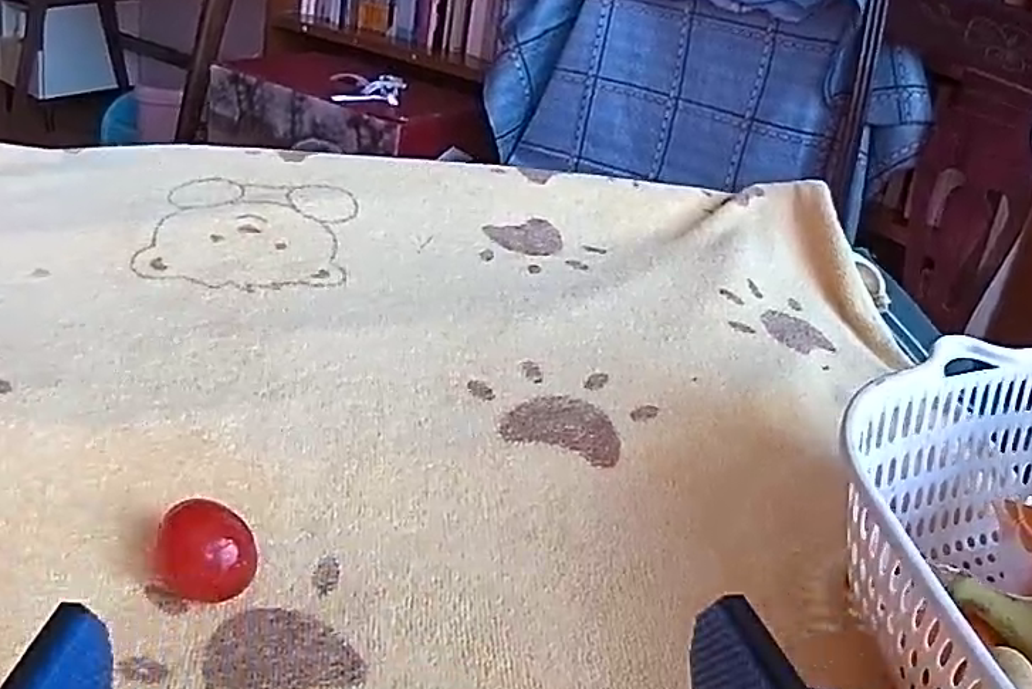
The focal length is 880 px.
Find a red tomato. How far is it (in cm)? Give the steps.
Position in the image: (207, 550)
Opposite edges: (149, 551), (259, 551)
Apparent size = 259 - 149 = 110 px
True size ≈ 3.2 cm
Distance = focal length × true size / apparent size = 880 × 3.2 / 110 = 25.6 cm
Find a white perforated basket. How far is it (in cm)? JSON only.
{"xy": [921, 462], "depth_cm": 27.0}
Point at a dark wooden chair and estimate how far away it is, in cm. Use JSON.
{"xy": [1021, 149], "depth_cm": 85.0}
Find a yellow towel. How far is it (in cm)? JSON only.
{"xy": [354, 348], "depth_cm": 35.3}
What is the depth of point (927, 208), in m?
0.96
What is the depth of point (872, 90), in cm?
96.6
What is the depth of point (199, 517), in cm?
24.0
